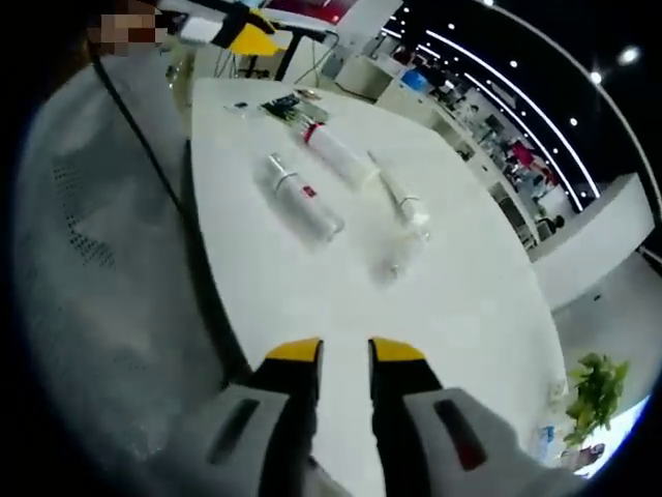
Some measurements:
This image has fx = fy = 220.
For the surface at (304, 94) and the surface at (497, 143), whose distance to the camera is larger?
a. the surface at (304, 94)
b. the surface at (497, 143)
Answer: b
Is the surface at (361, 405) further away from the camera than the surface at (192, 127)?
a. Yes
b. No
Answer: b
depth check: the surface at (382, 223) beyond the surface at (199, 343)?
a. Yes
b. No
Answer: a
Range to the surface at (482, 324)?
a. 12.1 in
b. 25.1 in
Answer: a
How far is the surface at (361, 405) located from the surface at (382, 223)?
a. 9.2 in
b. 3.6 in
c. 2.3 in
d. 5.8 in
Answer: a
